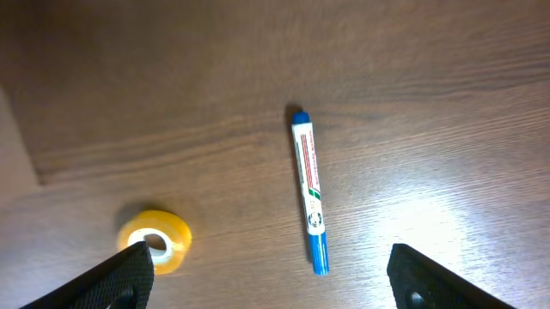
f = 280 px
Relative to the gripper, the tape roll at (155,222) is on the left.
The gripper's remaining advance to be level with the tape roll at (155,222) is 11.5 centimetres.
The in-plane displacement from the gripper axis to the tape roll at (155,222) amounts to 9.8 centimetres left and 7.8 centimetres down.
